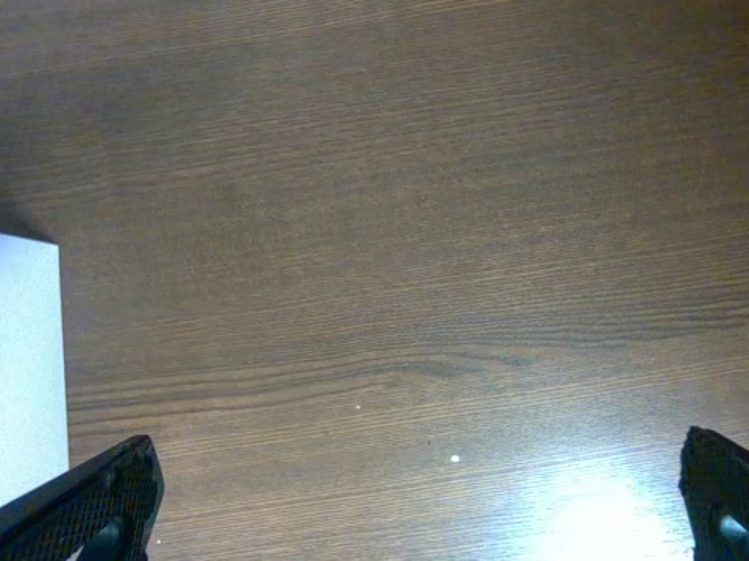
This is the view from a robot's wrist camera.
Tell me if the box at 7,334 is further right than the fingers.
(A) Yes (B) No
B
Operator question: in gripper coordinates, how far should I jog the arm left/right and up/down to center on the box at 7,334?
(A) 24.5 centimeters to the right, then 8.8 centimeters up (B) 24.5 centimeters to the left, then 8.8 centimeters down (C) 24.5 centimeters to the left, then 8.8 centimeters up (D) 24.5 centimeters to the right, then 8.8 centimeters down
B
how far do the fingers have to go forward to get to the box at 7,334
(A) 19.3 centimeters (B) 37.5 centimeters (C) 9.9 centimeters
A
